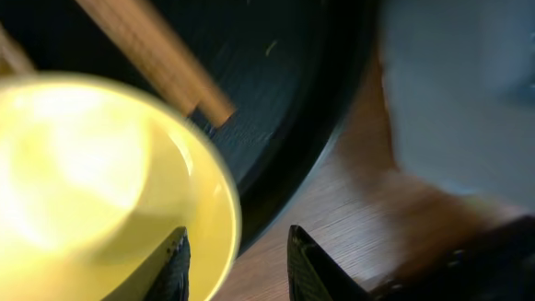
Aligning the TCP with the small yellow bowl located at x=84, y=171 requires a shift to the left.
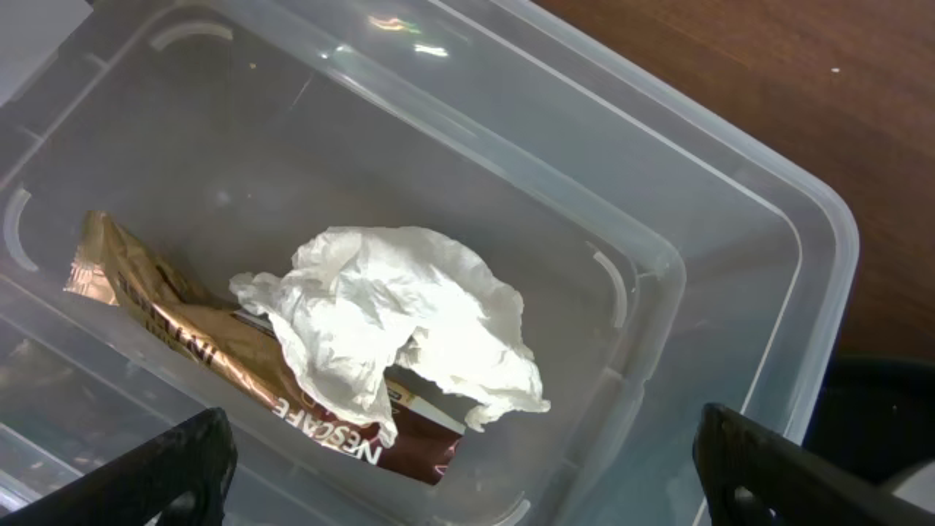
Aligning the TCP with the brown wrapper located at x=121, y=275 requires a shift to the left.
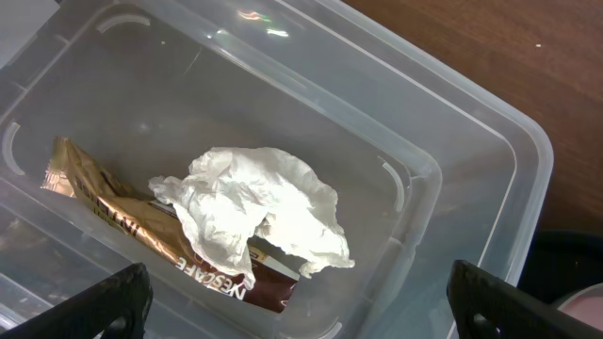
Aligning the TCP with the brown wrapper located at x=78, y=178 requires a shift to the left.
